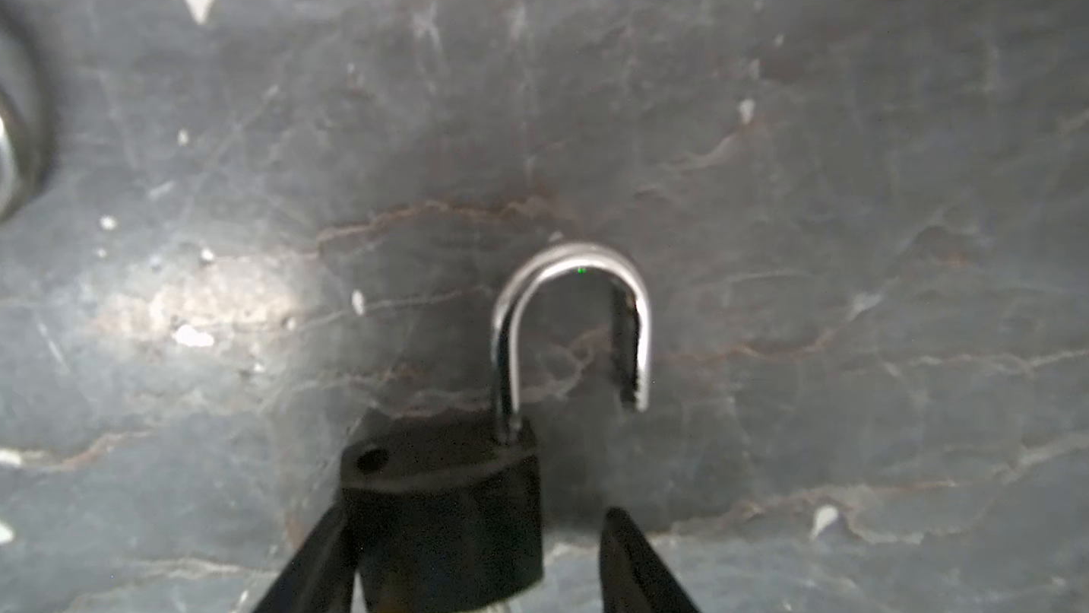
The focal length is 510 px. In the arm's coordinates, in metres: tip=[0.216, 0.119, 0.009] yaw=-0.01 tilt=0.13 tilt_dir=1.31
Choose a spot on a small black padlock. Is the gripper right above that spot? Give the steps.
Small black padlock: at (448, 524)
Spot straight below the gripper: (472, 531)
Offset right in the picture ≈ -0.003 m
Offset up in the picture ≈ 0.015 m
Picture right, in the arm's axes = (cos(yaw), sin(yaw)) = (cos(-0.01), sin(-0.01)) = (1.000, -0.010)
Picture up, in the arm's axes = (-sin(yaw), cos(yaw)) = (0.010, 1.000)
Move = offset right × picture right + offset up × picture up = -0.003 × (1.000, -0.010) + 0.015 × (0.010, 1.000) = (-0.003, 0.015) m
New position = tip + move = (0.216, 0.119) + (-0.003, 0.015) = (0.213, 0.134) m
Length of the move = √((-0.003)² + 0.015²) = 0.015 m
Lined up (within 0.02 m)? 0.015 < 0.02, so yes
